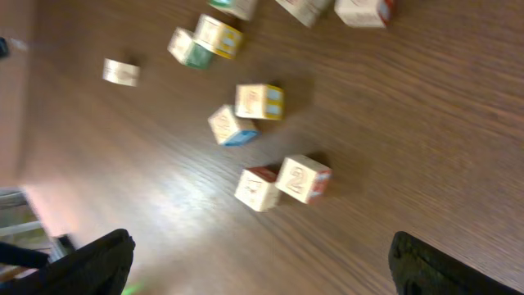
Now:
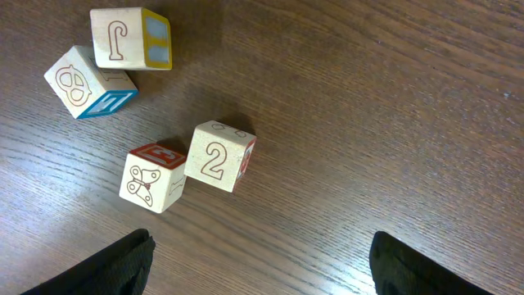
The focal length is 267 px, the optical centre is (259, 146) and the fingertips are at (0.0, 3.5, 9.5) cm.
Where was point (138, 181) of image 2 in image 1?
[247, 188]
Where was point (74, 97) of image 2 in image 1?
[221, 133]
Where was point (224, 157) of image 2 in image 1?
[303, 178]
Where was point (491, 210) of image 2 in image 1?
out of view
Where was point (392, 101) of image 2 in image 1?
[443, 151]
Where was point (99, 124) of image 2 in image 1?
[232, 151]
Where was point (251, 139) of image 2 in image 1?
[325, 169]
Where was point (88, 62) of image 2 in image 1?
[232, 113]
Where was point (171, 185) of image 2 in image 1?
[268, 194]
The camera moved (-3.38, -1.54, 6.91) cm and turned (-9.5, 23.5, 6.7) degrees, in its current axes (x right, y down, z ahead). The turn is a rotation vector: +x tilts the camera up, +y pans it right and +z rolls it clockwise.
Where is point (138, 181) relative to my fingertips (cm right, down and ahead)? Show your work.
Same point in image 1: (247, 188)
Lens distortion: small
With the camera's turn undone = (247, 188) rotated by (9.5, -23.5, -6.7) degrees = (132, 153)
Parallax in y = 153 - 181 = -28 px
Pixels from centre = 153 - 146 = 7 px
Depth = (focal length * move down - pixels from centre * move ahead) / parallax = (267 * (-1.54) - 7 * 6.91) / (-28) = (-411.18 - 48.37) / (-28) = -459.55 / (-28) = 16.4 cm
Right of the camera = (x - centre x) * depth / focal length = (138 - 259) * 16.4 / 267 = -7.4 cm
Down from the camera = (y - centre y) * depth / focal length = (181 - 146) * 16.4 / 267 = 2.1 cm
Offset = (right, down, depth) - fingertips = (-7.4, 2.1, 16.4) - (0.0, 3.5, 9.5) = (-7.4, -1.4, 6.9) cm
Is that point where the fingertips would close? no
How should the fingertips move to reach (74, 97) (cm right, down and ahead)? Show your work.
Same point in image 1: (221, 133)
Lens distortion: small, but there's too little parallax to triangulate reliably
Estimated depth ~ 15.3 cm
Right of the camera ~ -10.8 cm
Down from the camera ~ -2.8 cm
Offset = (right, down, depth) - fingertips = (-10.8, -2.8, 15.3) - (0.0, 3.5, 9.5) = (-10.8, -6.3, 5.8) cm
Is that point where the fingertips would close? no
